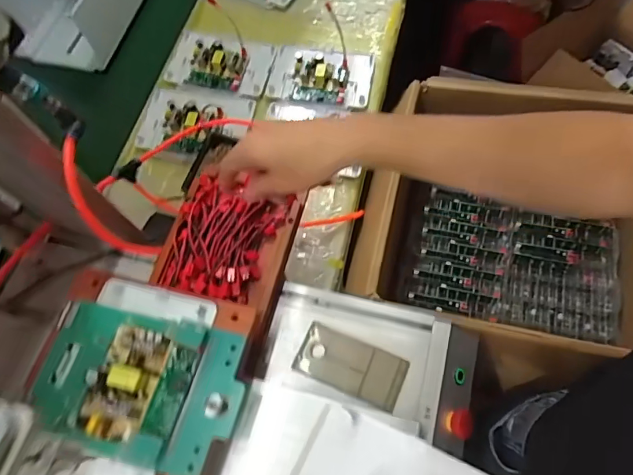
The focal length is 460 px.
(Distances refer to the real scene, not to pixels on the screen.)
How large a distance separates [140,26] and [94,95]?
7.26 inches

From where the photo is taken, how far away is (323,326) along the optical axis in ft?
1.74

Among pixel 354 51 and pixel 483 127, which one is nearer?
pixel 483 127

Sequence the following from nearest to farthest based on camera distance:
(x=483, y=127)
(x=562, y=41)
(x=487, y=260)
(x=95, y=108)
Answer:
(x=483, y=127) < (x=487, y=260) < (x=95, y=108) < (x=562, y=41)

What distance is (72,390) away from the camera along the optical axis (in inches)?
18.06

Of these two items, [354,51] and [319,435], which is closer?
[319,435]

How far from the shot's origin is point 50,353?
0.48m

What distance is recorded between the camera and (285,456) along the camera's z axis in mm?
464

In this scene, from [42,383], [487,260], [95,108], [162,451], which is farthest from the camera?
[95,108]

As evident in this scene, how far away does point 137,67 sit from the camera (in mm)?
985

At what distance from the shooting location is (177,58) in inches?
35.19

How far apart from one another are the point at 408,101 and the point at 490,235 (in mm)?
292

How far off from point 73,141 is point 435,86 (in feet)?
1.86

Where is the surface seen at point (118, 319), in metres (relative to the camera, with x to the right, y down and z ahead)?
(-0.200, 0.083, 0.487)

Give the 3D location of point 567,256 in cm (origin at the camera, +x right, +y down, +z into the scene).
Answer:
(44.4, 3.3, 77.8)

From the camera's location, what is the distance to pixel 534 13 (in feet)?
4.41

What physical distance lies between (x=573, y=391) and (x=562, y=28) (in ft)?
4.12

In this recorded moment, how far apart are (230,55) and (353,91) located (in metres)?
0.24

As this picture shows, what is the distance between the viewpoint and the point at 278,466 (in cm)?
46.1

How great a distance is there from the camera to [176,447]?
433 millimetres

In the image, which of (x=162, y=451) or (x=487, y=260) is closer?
(x=162, y=451)

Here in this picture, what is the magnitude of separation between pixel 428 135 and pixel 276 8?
0.70 meters

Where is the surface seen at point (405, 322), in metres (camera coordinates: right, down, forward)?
(0.103, 0.098, 0.524)
